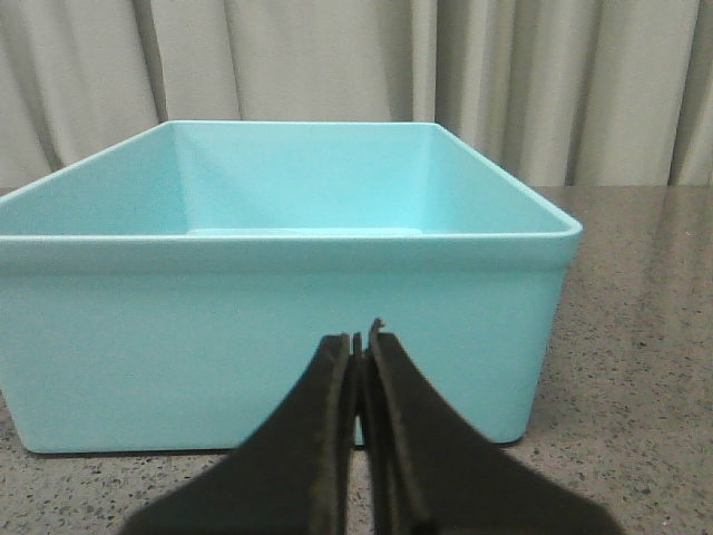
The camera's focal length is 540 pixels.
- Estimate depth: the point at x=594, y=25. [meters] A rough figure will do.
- 0.68m.
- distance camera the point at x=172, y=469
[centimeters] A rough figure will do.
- 23cm.
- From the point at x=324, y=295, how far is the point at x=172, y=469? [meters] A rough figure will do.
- 0.10m.
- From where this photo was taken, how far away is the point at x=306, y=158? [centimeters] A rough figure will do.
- 49cm.
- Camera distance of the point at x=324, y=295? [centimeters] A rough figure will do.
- 21cm.
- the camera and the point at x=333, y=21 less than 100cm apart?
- Yes.
